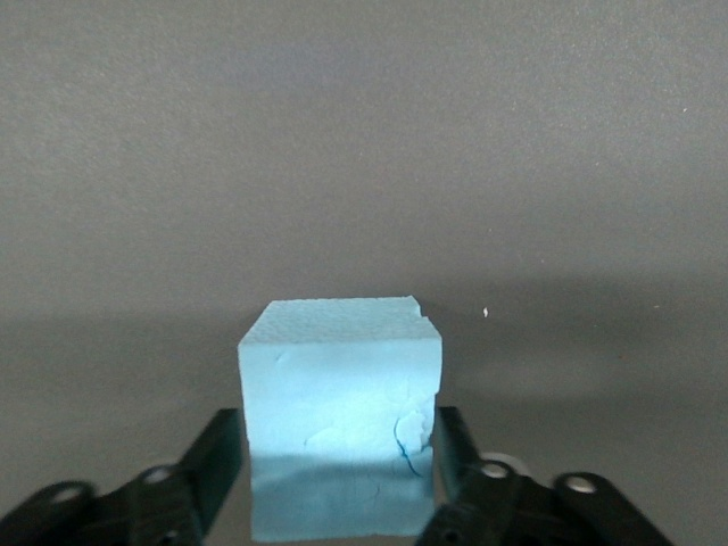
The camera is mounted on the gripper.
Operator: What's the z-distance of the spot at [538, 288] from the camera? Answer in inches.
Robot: 7.2 inches
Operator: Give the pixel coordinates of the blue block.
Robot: [340, 398]
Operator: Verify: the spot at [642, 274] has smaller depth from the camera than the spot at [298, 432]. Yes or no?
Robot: no
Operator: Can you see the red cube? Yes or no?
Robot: no
